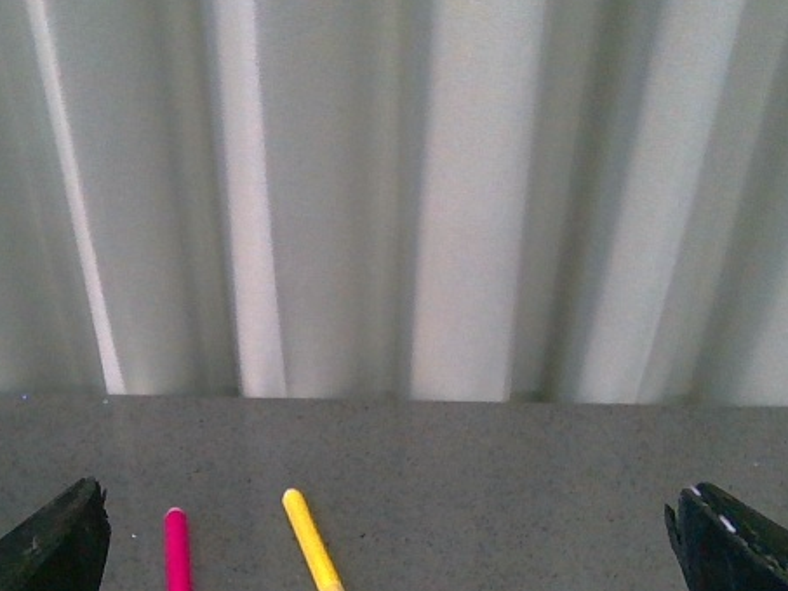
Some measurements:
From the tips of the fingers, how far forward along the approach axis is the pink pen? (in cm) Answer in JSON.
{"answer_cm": 26.9}
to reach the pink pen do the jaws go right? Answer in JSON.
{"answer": false}
